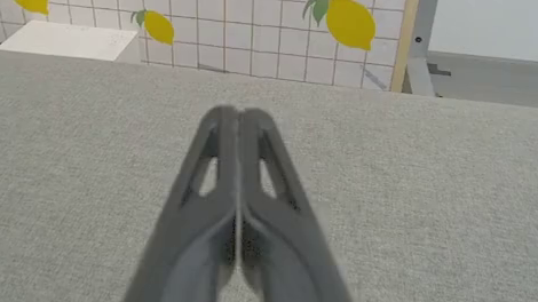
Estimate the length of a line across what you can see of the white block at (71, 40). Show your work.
Physical size ~ 23.9 cm
Opposite edges: (13, 34), (139, 47)
Apparent size = sqrt((139 - 13)**2 + (47 - 34)**2) = 127 px
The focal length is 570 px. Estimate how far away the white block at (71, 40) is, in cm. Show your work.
Depth = focal length * physical size / apparent size = 570 * 23.9 / 127 = 107.3 cm
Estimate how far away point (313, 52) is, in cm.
97.3
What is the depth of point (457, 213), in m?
0.323
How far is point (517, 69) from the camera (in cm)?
108.4
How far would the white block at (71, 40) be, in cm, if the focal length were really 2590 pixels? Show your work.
Depth = focal length * physical size / apparent size = 2590 * 23.9 / 127 = 487.4 cm
